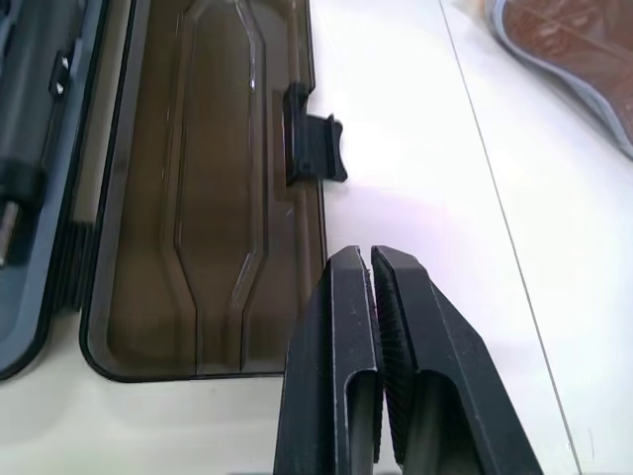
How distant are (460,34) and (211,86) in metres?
0.250

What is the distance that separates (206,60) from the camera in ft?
0.585

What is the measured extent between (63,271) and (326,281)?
9.0cm

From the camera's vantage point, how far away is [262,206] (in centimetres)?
16.4

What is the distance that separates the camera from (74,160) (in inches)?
5.13

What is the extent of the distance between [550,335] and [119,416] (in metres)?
0.235

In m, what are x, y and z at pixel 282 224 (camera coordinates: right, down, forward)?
(-0.012, -0.006, 0.165)

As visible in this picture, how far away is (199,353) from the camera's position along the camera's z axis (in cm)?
13.1

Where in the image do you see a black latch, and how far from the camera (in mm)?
[312,149], 184 mm

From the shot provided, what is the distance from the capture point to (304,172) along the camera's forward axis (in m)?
0.175

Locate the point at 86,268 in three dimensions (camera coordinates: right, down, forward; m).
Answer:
(-0.072, 0.010, 0.124)

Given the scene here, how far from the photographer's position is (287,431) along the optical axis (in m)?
0.054

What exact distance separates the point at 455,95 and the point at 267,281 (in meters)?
0.223

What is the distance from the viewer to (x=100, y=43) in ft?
0.502

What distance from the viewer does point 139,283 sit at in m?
0.130

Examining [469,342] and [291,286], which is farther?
[291,286]

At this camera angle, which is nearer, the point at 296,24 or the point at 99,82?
the point at 99,82

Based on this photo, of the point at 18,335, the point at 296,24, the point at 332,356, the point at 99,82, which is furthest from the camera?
the point at 296,24
